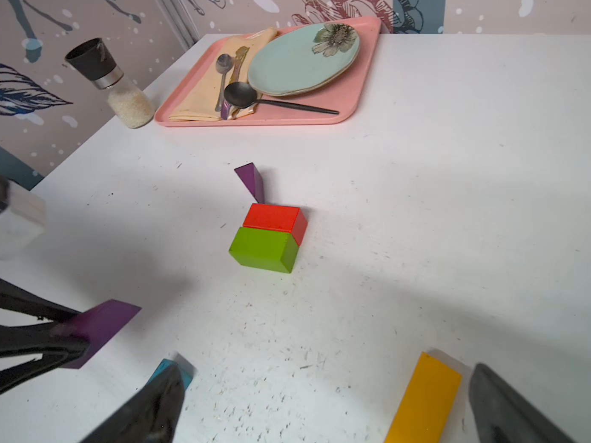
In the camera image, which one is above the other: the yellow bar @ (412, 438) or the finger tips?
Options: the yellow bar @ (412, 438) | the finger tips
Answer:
the finger tips
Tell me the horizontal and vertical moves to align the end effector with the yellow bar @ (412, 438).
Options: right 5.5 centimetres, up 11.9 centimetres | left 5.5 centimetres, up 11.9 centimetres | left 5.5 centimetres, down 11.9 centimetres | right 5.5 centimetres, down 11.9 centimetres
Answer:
right 5.5 centimetres, down 11.9 centimetres
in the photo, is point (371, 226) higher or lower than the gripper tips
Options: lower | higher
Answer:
higher
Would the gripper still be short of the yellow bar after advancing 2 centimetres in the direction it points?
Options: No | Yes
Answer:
Yes
